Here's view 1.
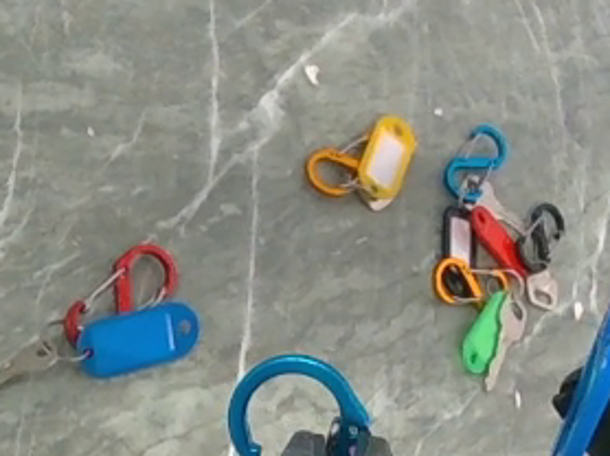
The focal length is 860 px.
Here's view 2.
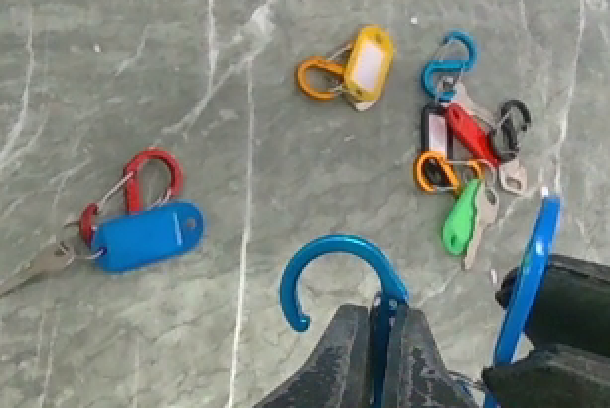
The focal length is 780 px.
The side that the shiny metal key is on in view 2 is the left.
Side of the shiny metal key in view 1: right.
